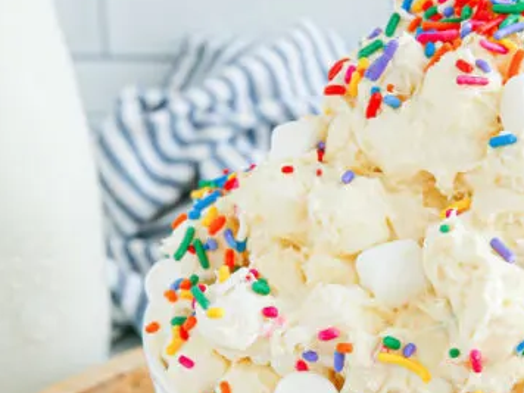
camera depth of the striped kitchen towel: 662 mm
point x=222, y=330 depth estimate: 449 mm
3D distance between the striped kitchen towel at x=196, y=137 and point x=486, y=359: 246 mm
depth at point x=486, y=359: 440 mm
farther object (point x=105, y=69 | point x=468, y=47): Point x=105, y=69
